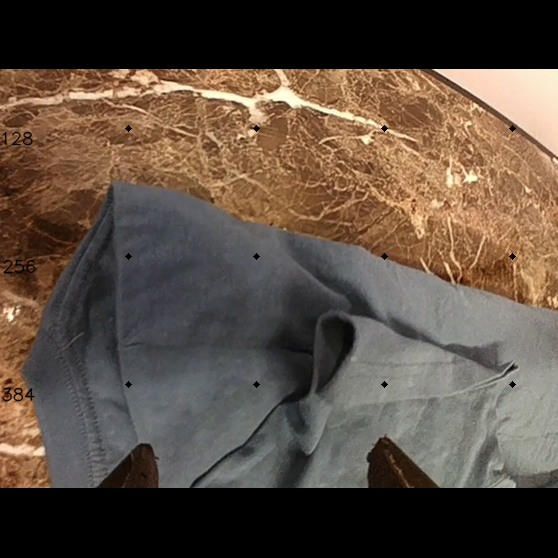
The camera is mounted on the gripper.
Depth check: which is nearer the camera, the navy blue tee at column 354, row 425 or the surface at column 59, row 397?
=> the surface at column 59, row 397
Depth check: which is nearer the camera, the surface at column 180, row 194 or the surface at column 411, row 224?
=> the surface at column 180, row 194
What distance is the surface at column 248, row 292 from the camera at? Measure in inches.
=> 6.0 in
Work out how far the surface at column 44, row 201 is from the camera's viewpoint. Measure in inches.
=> 5.9 in
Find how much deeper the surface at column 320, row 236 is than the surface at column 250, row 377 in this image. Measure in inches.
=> 1.9 in
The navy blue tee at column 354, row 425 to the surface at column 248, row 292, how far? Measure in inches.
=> 3.5 in
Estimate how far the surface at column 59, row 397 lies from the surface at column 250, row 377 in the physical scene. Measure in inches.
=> 3.2 in
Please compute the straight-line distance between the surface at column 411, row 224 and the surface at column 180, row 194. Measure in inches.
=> 5.8 in
